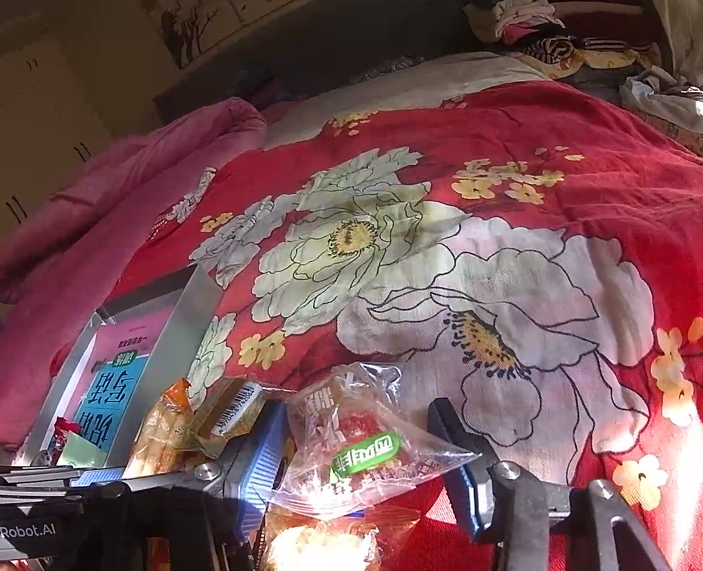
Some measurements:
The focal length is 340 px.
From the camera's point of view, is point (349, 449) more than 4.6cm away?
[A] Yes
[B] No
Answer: [A]
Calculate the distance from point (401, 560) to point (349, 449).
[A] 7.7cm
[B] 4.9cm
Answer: [B]
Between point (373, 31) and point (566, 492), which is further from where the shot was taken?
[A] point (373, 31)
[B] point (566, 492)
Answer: [A]
